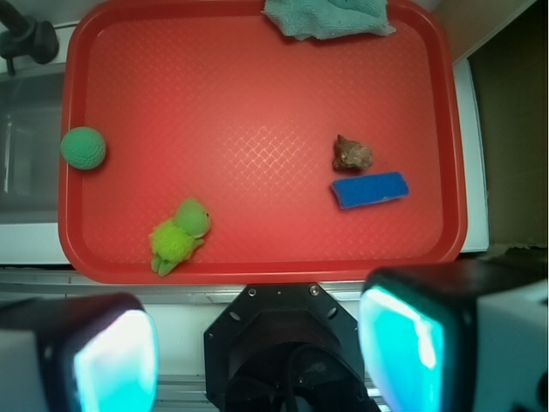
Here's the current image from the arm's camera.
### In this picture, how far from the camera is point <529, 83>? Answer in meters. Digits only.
0.239

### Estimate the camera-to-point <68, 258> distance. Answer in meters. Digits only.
0.273

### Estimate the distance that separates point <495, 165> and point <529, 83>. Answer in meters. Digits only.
0.090

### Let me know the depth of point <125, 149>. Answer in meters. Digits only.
0.294

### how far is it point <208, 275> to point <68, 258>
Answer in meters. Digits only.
0.144

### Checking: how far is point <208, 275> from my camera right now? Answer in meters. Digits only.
0.270

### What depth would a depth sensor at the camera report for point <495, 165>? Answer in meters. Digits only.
0.293

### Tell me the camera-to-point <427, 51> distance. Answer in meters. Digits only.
0.305

